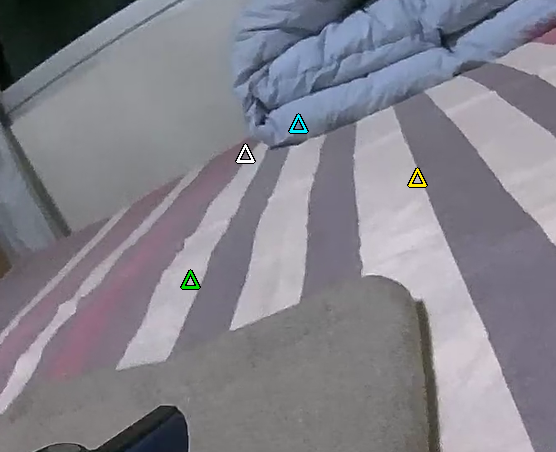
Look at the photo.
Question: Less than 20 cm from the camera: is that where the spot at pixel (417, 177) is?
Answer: no

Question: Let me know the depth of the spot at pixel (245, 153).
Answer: 113.2 cm

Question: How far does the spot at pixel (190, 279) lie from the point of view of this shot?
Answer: 56.6 cm

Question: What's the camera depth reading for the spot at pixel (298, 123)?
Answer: 88.6 cm

